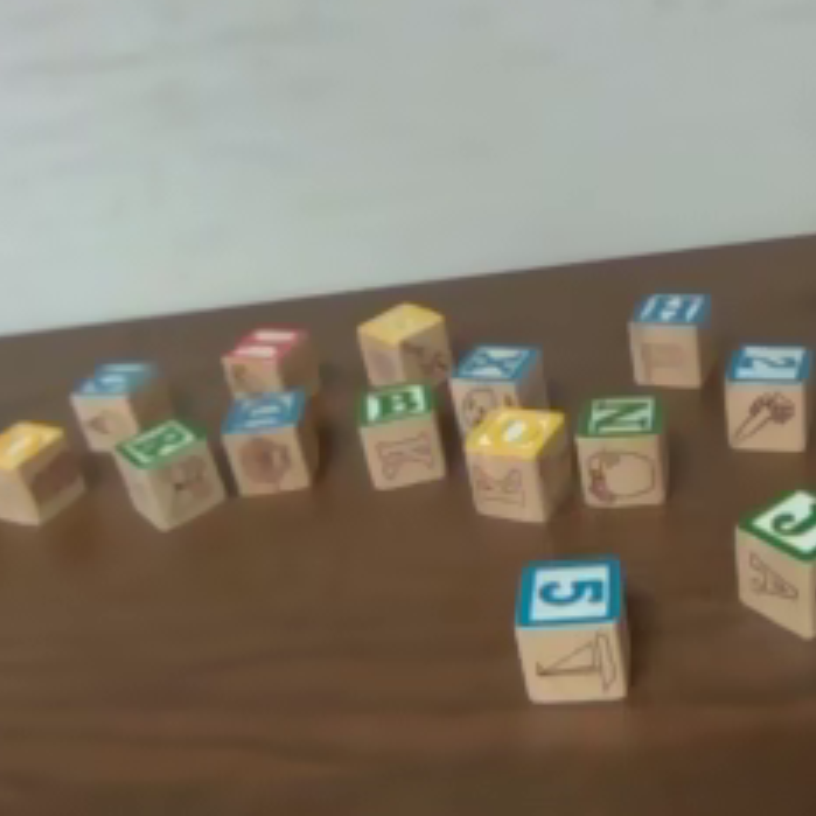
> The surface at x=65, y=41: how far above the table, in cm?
15.5 cm
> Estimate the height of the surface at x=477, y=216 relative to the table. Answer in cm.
3.4 cm
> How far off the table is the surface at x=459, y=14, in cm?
13.7 cm
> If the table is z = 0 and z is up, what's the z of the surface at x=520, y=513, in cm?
0.0 cm
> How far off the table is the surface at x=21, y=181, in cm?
8.9 cm
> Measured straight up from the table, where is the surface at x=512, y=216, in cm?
3.2 cm
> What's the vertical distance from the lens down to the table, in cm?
24.3 cm
